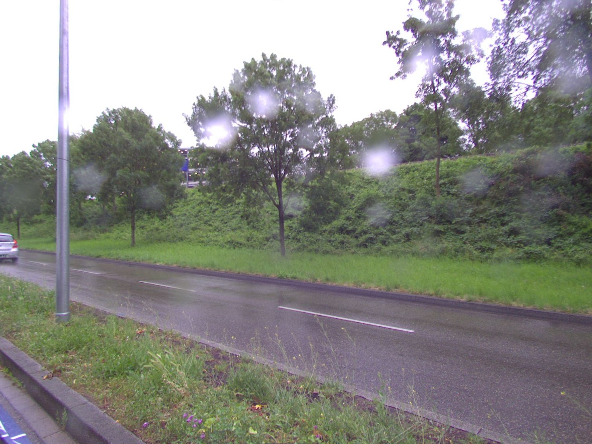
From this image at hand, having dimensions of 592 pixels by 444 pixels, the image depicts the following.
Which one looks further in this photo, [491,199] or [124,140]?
[124,140]

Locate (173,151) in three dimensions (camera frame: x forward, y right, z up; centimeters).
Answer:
(2608, -878, 488)

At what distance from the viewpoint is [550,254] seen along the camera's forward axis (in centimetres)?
1326

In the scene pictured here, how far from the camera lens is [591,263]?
12.5 m

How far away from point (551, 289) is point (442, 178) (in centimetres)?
1387

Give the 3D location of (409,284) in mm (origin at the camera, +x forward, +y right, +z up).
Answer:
(9901, 2988, -1607)

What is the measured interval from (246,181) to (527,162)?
48.4 feet

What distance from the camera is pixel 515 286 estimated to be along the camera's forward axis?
9179 millimetres

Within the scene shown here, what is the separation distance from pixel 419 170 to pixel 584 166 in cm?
890

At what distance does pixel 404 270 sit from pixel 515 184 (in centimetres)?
962

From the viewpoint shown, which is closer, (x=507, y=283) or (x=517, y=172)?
(x=507, y=283)

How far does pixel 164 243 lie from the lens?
2912 centimetres

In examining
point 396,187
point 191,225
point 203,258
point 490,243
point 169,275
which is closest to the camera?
point 490,243

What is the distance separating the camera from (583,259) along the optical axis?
12.6m

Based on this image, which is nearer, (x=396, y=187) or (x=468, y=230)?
(x=468, y=230)

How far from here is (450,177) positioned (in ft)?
74.0

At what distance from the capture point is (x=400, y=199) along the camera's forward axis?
22.1 metres

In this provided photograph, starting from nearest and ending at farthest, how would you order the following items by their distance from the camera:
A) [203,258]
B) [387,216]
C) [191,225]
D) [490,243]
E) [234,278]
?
[234,278]
[490,243]
[203,258]
[387,216]
[191,225]

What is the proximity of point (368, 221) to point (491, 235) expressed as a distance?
7054 millimetres

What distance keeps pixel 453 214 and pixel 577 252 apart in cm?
595

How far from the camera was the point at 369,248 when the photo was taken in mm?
18834

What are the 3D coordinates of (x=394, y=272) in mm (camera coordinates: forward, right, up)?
(11874, 3102, -1555)

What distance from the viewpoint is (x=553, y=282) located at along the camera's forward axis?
10.0 meters
